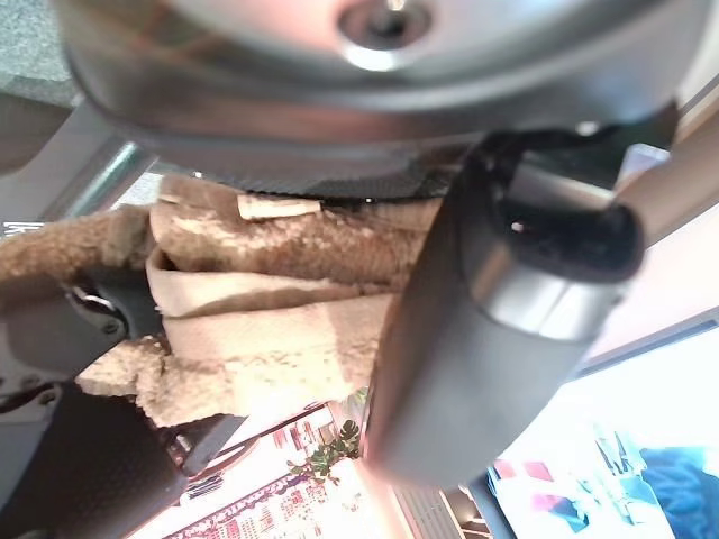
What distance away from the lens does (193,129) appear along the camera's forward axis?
0.187 ft

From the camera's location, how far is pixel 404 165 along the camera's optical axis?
0.07 meters

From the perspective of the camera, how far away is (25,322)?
106 millimetres

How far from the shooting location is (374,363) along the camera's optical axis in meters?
0.10

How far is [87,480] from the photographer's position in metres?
0.14

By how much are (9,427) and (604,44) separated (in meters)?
0.20

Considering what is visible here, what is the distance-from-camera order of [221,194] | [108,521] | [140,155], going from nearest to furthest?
[221,194], [108,521], [140,155]

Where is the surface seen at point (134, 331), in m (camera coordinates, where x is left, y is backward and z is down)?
(0.088, -0.125, 0.018)

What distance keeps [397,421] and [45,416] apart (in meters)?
0.13

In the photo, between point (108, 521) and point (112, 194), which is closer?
point (108, 521)

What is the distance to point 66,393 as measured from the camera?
13.5cm

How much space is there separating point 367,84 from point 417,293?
0.129ft

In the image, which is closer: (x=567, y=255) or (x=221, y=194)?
(x=567, y=255)

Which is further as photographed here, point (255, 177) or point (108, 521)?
point (108, 521)

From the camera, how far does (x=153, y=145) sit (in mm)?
62

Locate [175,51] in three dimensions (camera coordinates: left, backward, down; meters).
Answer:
(0.027, -0.047, -0.032)

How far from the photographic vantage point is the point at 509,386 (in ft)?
0.22

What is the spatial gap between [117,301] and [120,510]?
94 mm

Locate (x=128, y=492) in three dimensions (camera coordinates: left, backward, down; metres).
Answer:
(0.106, -0.146, 0.091)

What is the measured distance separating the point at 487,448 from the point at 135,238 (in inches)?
5.36

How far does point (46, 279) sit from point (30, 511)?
0.09m

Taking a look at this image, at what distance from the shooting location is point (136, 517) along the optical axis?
0.479 feet

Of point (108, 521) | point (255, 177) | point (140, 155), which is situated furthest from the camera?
point (140, 155)
